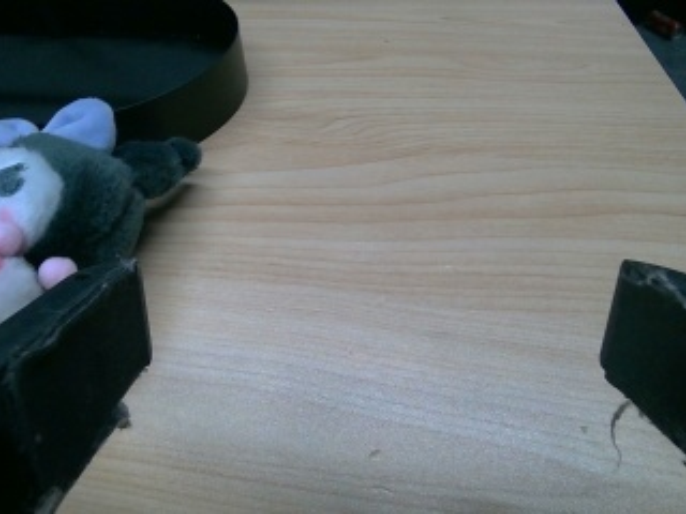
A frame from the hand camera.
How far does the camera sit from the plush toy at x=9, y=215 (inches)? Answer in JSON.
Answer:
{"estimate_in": 4.9}
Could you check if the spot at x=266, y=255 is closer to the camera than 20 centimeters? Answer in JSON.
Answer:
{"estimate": true}
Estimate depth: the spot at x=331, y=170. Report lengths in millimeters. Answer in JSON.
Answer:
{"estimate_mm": 204}
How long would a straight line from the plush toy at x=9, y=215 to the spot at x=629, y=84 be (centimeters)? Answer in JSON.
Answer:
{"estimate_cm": 28.3}
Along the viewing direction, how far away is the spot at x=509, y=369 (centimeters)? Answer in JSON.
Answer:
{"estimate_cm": 13.8}
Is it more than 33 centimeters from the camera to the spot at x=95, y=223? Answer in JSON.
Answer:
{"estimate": false}
